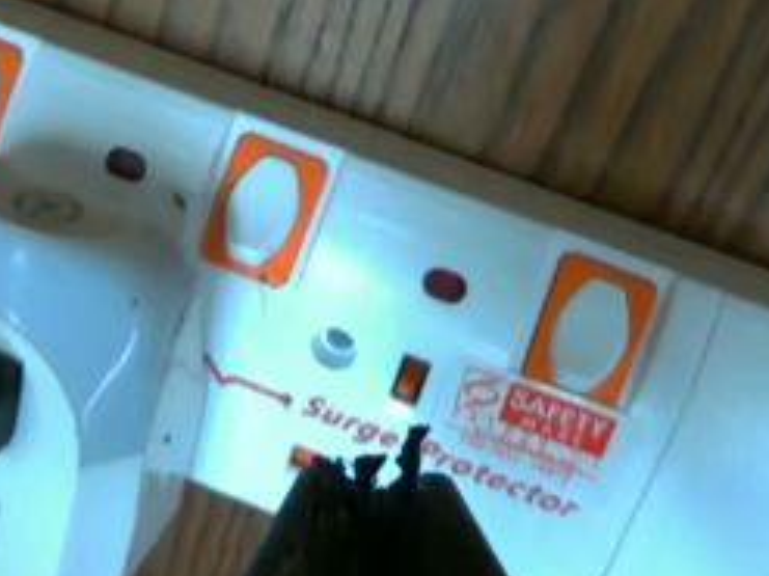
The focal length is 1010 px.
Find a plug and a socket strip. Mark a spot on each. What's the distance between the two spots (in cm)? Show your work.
Plug: pixel (29, 266), depth ≈ 13.1 cm
Socket strip: pixel (618, 372), depth ≈ 15.4 cm
Difference in the image plane ≈ 8.3 cm
Depth difference = 15.4 - 13.1 = 2.3 cm
Straight-line distance = √(difference in the image plane² + depth difference²) = √(8.3² + 2.3²) = 8.6 cm
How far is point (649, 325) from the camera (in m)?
0.15
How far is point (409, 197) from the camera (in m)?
0.16
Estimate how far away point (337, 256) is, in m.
0.16
